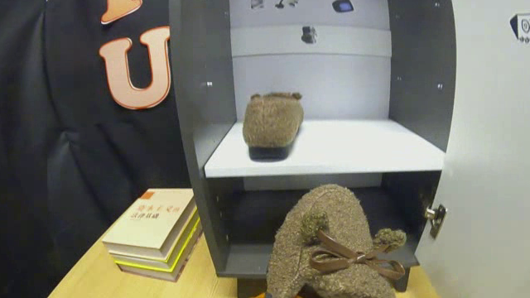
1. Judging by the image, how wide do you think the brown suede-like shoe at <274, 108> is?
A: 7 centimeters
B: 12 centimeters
A
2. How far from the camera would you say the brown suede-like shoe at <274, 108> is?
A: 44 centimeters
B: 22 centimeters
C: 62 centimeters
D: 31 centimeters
D
